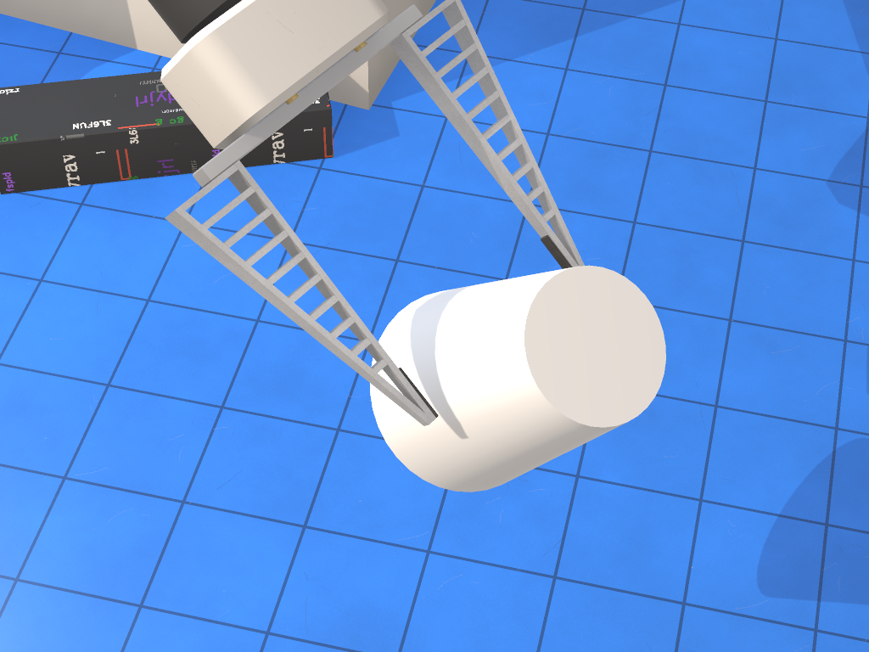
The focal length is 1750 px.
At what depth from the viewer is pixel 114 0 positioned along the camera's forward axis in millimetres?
1025

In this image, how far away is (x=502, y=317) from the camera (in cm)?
59.5

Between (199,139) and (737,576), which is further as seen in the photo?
(199,139)

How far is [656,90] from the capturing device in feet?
3.375

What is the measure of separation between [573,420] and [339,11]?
0.532 ft

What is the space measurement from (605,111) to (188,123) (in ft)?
0.797

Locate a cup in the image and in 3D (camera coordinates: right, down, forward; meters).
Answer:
(518, 373), at (0.028, 0.016, 0.584)

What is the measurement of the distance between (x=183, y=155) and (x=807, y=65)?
376mm

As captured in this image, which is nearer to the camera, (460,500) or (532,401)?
(532,401)

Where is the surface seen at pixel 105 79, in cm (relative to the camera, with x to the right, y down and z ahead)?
(-18.3, -13.7, 97.1)

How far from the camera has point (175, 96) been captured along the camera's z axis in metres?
0.613

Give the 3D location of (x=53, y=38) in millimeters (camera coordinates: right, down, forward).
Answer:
(-230, -173, 1053)

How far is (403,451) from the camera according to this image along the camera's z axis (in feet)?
2.158

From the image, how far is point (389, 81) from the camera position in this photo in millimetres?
1031

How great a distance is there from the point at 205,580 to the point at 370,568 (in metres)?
0.075

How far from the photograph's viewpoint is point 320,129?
96.7 cm

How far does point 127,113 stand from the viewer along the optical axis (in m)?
0.952

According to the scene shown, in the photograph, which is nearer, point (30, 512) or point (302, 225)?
point (30, 512)
